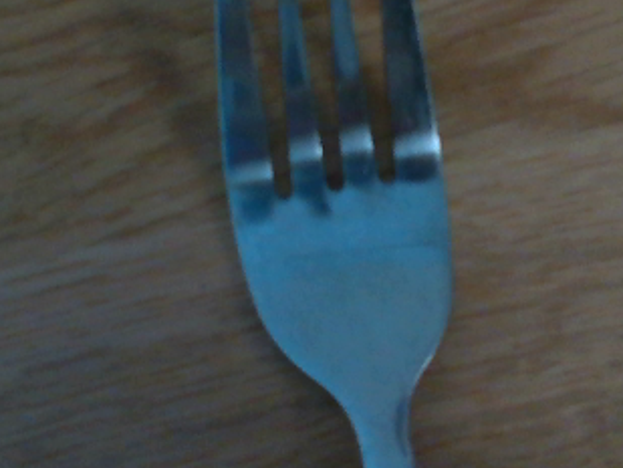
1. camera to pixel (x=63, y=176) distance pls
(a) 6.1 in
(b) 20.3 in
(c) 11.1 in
a
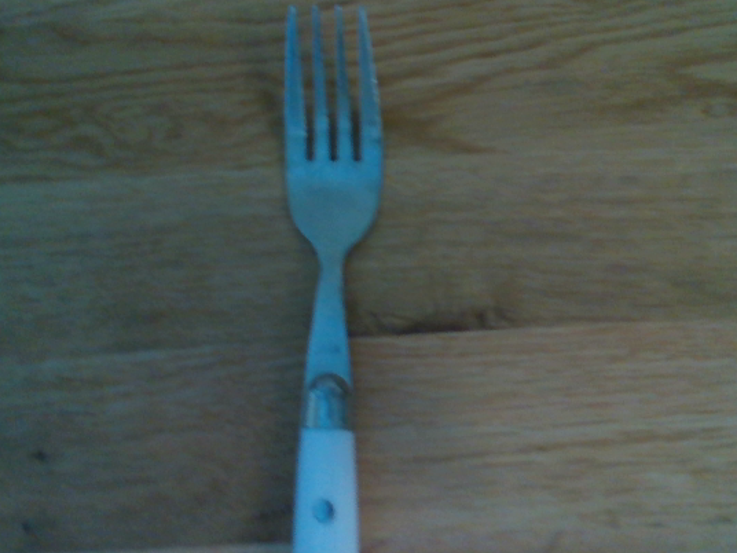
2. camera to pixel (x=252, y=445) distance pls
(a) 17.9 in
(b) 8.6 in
b
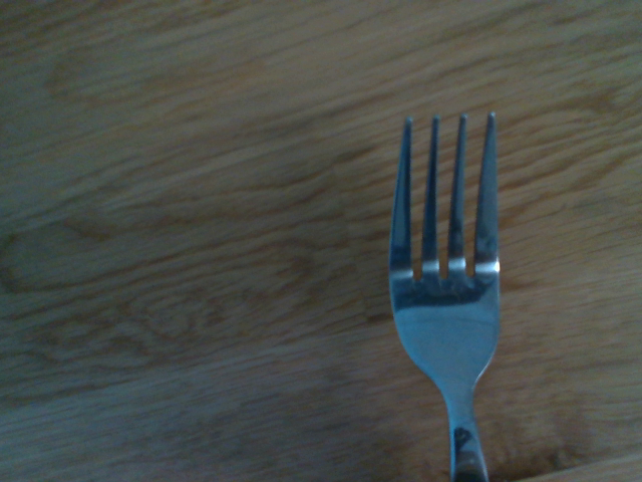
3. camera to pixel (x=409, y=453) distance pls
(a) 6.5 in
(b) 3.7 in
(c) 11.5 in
a
